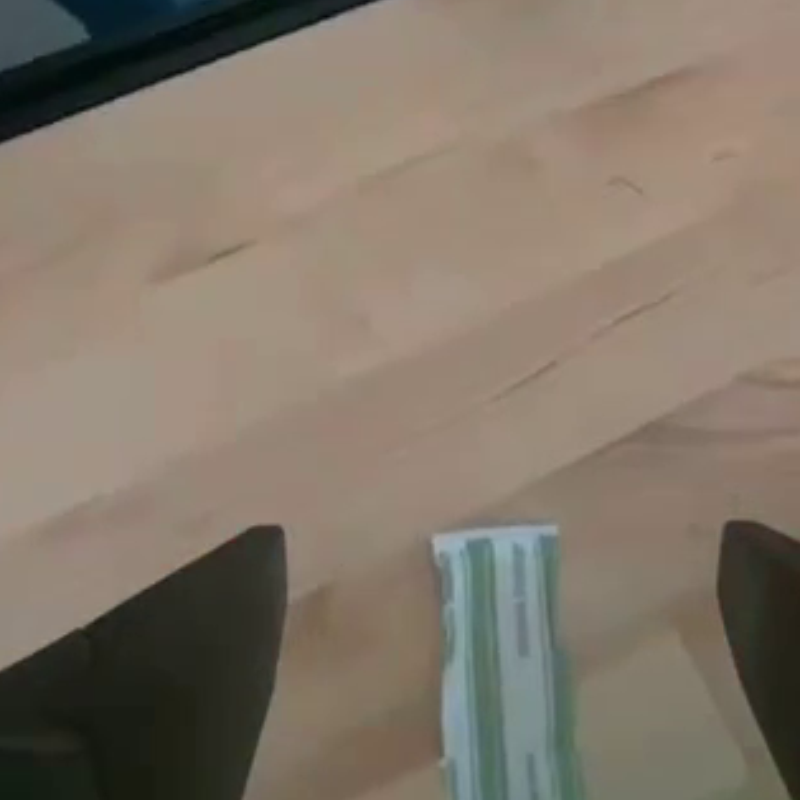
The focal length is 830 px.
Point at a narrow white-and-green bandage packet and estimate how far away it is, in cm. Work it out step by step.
Position in the image: (509, 702)
Endpoints: (442, 706), (569, 695)
Apparent size = √((569 - 442)² + (706 - 695)²) = 127 px
Real size ≈ 3.3 cm
Distance from the camera = focal length · real size / apparent size = 830 · 3.3 / 127 = 21.6 cm
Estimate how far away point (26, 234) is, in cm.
22.3
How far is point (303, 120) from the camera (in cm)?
23.8
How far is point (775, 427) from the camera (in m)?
0.234
